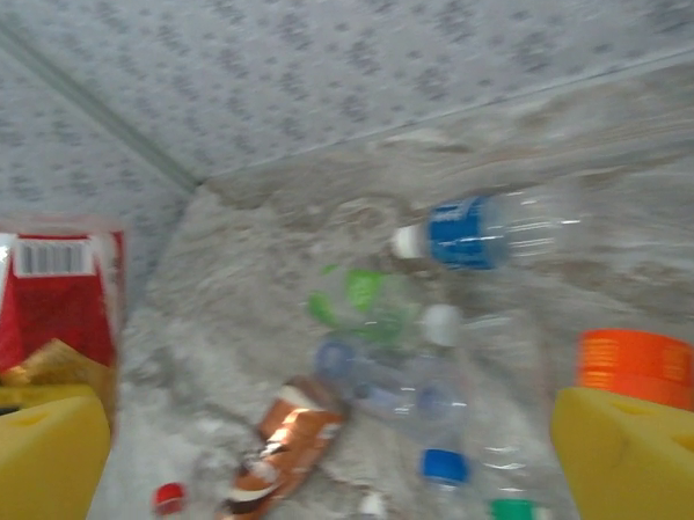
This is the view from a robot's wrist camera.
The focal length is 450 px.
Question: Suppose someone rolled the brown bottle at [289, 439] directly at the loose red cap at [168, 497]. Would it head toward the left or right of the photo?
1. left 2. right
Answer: 1. left

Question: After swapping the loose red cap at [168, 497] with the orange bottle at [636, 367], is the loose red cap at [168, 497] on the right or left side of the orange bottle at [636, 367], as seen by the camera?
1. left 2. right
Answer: 2. right

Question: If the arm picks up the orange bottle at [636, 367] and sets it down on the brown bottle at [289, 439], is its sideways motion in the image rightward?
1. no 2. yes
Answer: 1. no

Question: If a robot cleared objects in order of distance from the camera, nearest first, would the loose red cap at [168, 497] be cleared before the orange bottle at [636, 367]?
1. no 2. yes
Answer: 1. no

